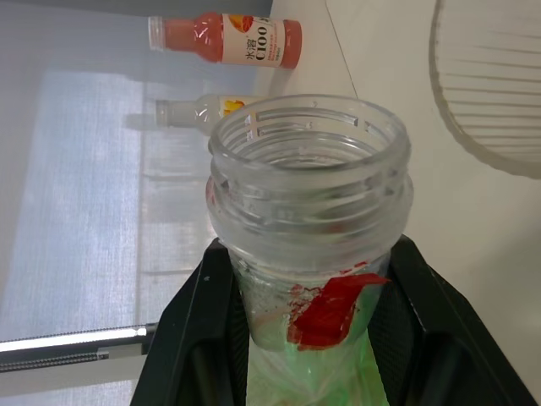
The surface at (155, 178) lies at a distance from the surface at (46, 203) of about 23.7 centimeters.
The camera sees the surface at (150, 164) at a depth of 81.7 centimeters.
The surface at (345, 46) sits 33.8 centimeters from the camera.
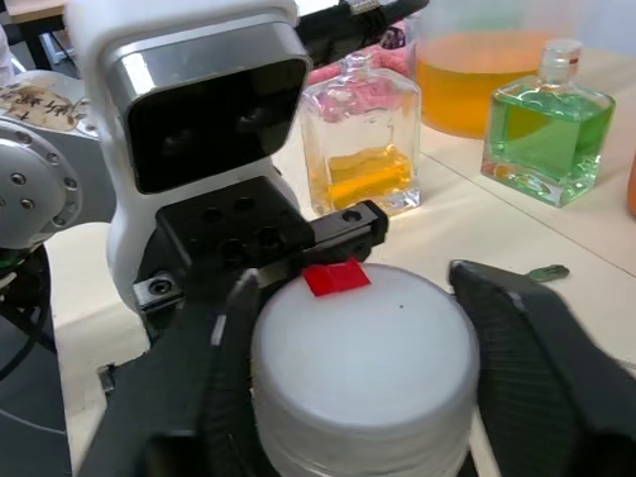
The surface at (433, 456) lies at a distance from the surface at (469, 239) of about 34.7 centimeters.
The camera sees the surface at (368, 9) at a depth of 13.7 centimeters.
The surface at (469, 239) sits 40.9 centimeters from the camera.
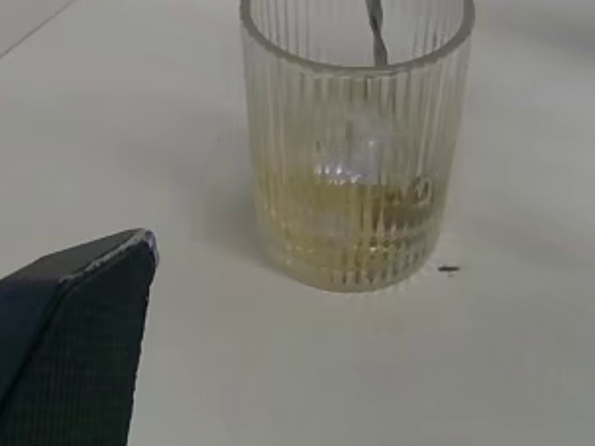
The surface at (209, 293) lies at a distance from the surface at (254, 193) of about 4.8 centimeters.
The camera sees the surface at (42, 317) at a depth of 7.2 centimeters.
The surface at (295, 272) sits 26.9 centimeters from the camera.
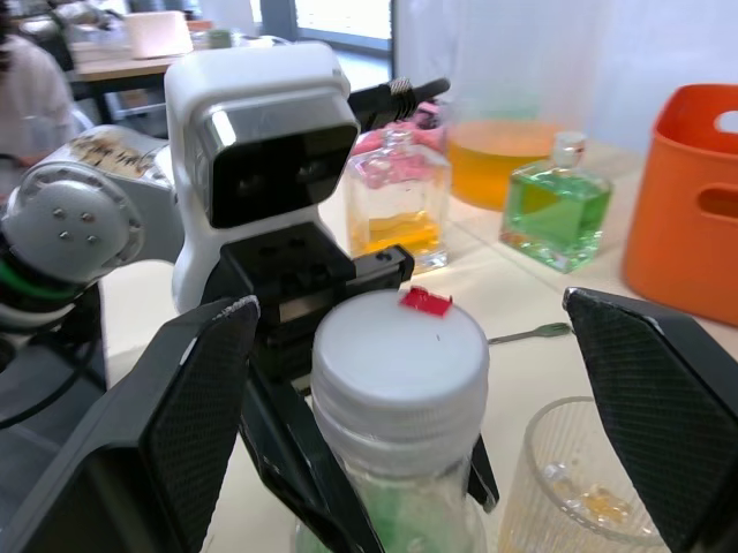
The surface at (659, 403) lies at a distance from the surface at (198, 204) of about 12.0 centimeters.
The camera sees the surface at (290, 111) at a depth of 11.0 centimeters.
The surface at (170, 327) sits 7.7 centimeters from the camera.
